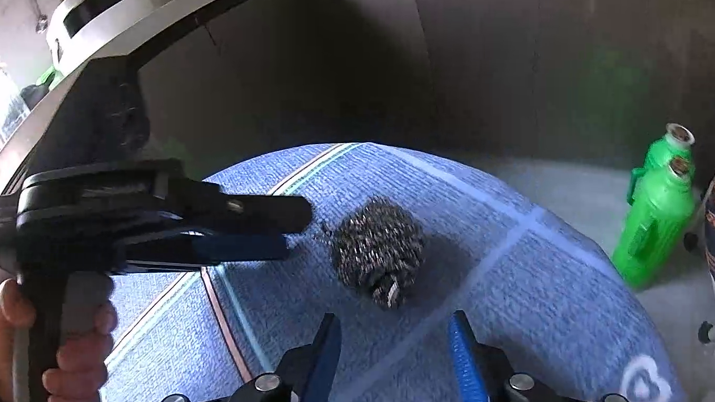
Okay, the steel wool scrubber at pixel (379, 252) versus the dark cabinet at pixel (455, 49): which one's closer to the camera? steel wool scrubber
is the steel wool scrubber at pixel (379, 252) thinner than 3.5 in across yes
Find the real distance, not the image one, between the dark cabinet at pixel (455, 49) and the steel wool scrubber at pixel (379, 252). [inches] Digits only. 31.1
